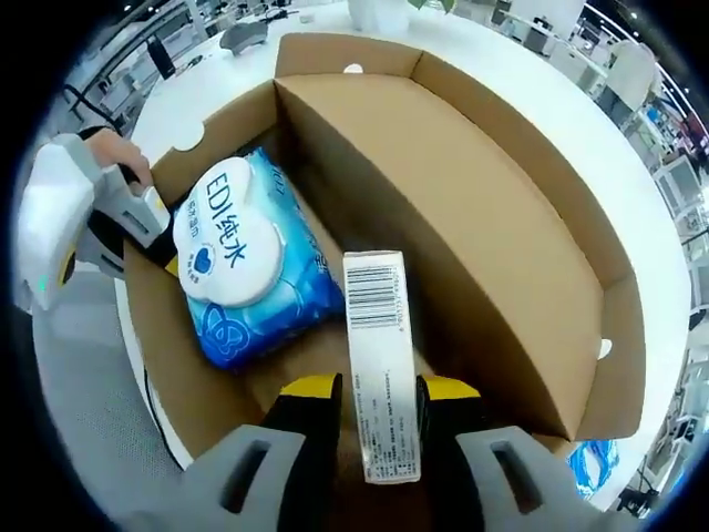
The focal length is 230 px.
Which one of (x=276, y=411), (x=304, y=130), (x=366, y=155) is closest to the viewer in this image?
(x=276, y=411)

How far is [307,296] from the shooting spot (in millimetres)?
117

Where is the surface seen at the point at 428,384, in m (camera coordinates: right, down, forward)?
(0.024, 0.050, 0.092)

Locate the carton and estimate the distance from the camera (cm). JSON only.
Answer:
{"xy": [378, 367], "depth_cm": 9.1}

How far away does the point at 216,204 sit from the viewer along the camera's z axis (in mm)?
119

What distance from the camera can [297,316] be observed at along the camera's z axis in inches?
4.64

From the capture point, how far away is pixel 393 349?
0.093 meters

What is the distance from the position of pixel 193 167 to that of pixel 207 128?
3.3cm

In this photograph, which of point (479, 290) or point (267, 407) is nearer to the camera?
point (479, 290)

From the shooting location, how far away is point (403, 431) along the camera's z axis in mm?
82

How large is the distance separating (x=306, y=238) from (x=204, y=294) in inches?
2.69

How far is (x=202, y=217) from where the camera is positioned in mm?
117

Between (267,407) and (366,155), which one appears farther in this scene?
(267,407)

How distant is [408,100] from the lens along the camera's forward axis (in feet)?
0.468

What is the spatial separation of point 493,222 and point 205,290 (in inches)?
6.01

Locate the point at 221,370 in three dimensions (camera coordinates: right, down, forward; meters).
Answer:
(-0.106, 0.070, 0.127)

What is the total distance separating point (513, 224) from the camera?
0.344 ft
